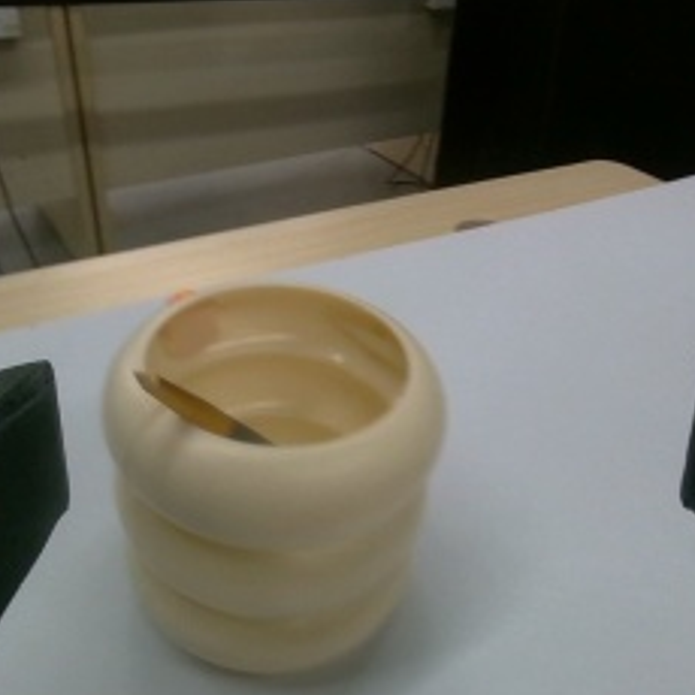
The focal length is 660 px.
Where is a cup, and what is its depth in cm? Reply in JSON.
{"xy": [270, 527], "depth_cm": 16.5}
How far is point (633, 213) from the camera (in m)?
0.533
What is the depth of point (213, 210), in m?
1.818
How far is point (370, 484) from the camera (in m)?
0.168
